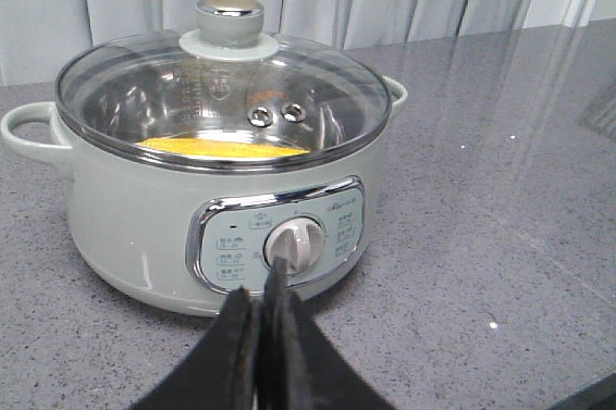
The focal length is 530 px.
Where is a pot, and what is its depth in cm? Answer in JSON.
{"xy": [179, 225], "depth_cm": 31.6}
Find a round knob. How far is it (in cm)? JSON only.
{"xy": [295, 241], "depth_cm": 31.6}
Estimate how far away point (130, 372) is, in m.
0.343
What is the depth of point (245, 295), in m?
0.119
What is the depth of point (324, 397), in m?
0.075
